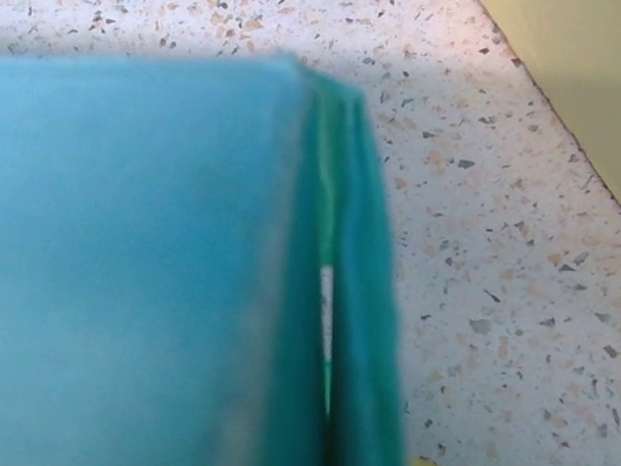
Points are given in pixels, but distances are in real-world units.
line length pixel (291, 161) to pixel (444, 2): 0.061 m
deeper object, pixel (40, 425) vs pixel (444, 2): Pixel (444, 2)
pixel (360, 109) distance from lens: 0.138 m
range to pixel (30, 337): 0.117 m
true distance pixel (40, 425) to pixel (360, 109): 0.101 m
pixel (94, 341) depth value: 0.115 m
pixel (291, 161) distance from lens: 0.135 m
